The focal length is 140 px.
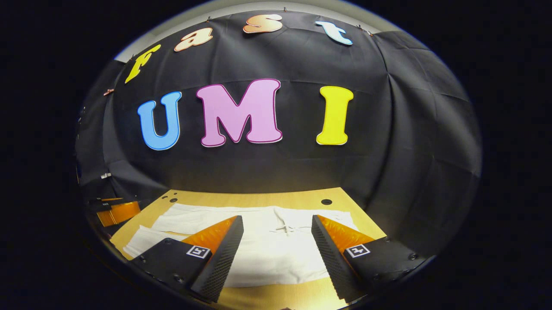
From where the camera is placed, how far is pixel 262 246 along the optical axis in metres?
0.342

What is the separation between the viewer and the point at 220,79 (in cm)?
40.6

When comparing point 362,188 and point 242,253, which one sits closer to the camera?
point 242,253

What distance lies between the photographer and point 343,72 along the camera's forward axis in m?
0.435

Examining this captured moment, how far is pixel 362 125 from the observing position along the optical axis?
54.6cm

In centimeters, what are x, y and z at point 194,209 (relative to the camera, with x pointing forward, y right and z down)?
(48.2, -35.9, 25.4)

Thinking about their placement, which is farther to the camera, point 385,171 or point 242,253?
point 385,171

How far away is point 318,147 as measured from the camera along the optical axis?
0.572 m

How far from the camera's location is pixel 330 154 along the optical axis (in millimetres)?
595

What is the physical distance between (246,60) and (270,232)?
0.715m

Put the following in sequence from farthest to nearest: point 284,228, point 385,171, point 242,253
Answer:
point 385,171, point 284,228, point 242,253

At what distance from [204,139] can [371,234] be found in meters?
0.752

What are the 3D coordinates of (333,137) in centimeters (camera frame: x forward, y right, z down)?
(56.1, 24.8, -10.1)

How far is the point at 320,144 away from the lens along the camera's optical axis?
565mm

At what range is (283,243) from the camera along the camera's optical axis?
1.166ft

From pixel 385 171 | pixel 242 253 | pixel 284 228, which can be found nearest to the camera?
pixel 242 253

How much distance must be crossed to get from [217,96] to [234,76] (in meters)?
0.108

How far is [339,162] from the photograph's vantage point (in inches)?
24.39

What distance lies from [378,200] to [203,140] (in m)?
1.007

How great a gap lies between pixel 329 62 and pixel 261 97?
34.9 cm

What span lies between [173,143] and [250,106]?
1.296ft

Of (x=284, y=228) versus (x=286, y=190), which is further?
(x=286, y=190)

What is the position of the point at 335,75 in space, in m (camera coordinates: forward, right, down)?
(0.441, 0.247, -0.393)
